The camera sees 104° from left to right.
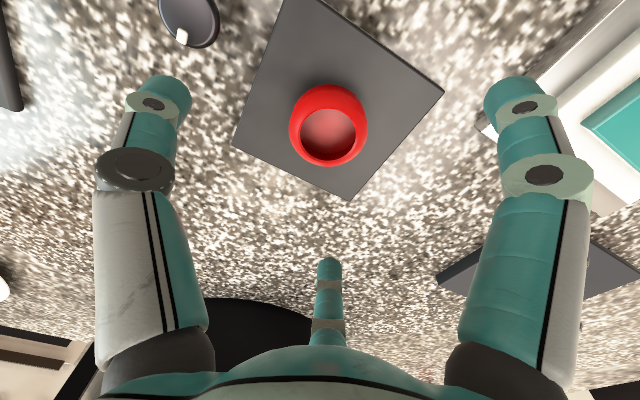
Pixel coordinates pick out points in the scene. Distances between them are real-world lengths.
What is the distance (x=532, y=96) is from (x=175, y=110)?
0.126 metres

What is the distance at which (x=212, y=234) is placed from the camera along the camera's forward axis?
33.3 centimetres

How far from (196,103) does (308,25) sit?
0.390 feet

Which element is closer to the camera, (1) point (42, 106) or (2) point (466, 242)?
(1) point (42, 106)

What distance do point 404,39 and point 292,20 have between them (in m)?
0.082

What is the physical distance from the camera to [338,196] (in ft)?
0.847

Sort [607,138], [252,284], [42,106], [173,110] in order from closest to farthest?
[173,110], [607,138], [42,106], [252,284]

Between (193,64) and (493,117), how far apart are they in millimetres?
212

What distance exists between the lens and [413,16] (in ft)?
0.570

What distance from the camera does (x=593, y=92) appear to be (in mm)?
173

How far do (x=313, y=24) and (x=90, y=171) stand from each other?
11.14 inches

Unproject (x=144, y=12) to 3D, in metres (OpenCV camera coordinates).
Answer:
(-0.126, -0.134, 0.179)

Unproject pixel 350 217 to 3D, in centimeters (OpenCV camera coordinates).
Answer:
(3.7, 2.1, 30.2)

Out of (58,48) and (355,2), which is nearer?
(355,2)

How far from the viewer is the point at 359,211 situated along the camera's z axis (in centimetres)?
29.5

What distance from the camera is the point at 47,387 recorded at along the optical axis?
114.4 centimetres

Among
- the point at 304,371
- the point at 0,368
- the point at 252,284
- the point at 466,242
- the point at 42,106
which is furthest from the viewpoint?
the point at 0,368

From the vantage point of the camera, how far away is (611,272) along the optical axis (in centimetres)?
32.0

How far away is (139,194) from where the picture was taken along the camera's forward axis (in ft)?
0.205

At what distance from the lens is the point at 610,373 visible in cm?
59.9

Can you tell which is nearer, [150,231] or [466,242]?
[150,231]

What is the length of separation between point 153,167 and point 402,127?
0.611ft

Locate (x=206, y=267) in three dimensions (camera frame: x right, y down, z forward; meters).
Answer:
(-0.174, 0.104, 0.384)
